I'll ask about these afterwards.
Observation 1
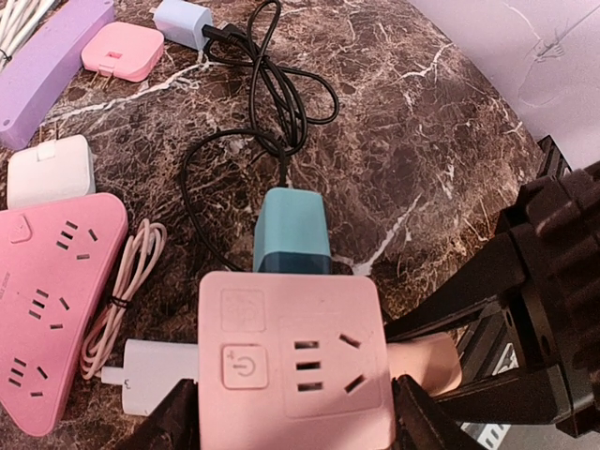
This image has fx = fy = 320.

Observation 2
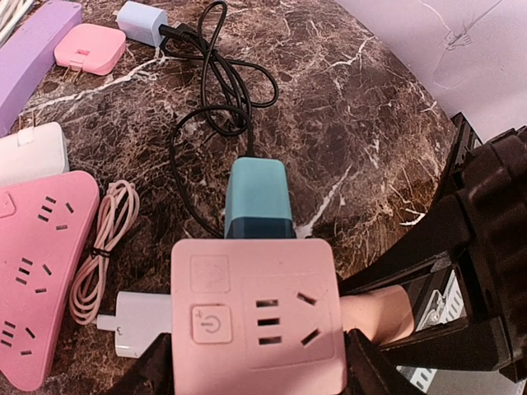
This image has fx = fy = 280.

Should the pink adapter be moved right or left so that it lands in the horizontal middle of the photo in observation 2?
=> Right.
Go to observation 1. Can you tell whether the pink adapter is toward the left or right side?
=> Left.
